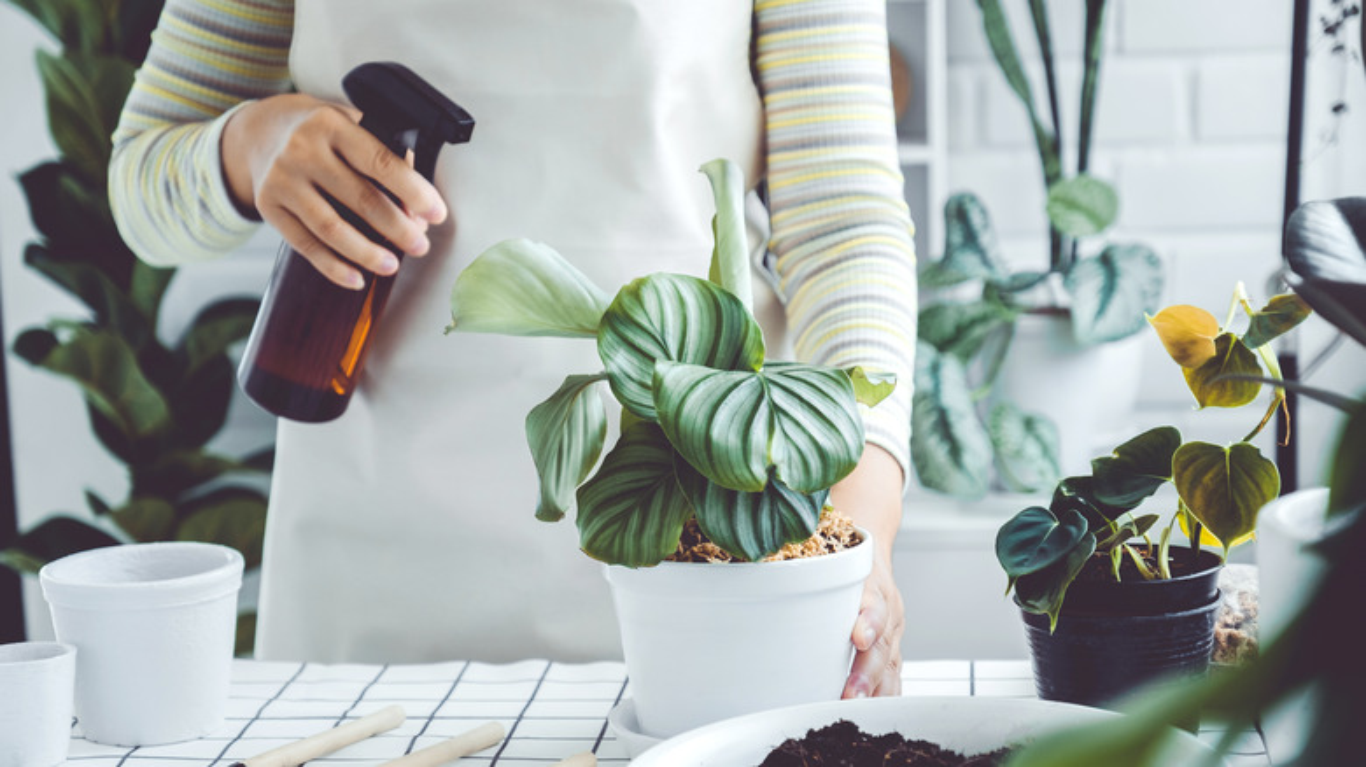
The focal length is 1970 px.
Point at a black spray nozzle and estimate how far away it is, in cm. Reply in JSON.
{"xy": [407, 112], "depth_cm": 123.7}
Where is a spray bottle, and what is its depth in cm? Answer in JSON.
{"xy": [323, 310], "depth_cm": 128.8}
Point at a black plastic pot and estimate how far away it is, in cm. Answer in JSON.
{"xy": [1125, 636], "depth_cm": 95.9}
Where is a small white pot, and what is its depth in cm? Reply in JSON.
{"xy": [736, 636], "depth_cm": 94.1}
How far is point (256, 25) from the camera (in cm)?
145.9
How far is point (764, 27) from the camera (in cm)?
142.2
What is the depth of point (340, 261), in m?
1.276
